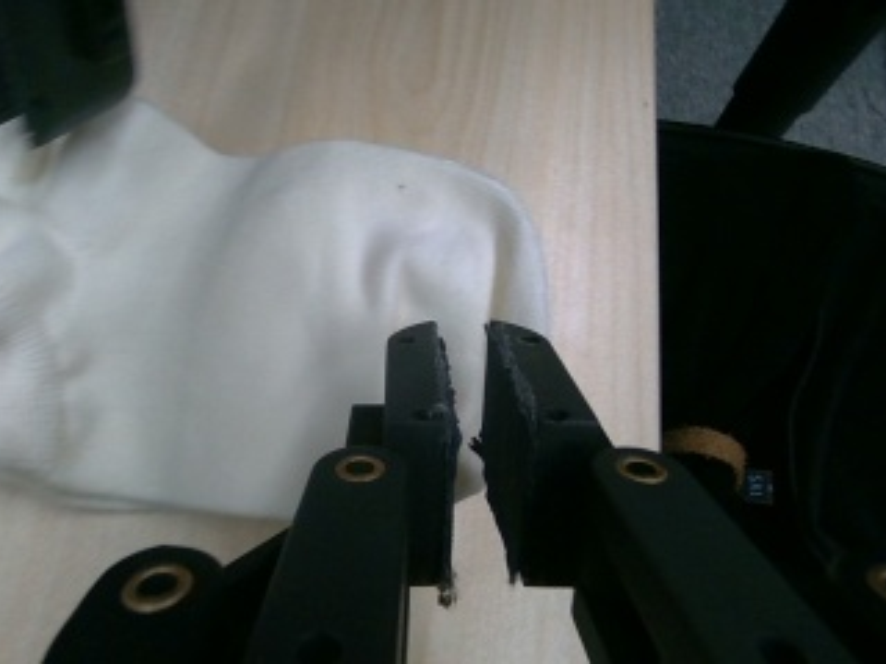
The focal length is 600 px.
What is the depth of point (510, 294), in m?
0.12
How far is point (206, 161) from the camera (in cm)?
15.1
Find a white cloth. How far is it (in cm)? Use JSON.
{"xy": [161, 286], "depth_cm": 13.7}
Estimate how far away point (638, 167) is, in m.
0.17
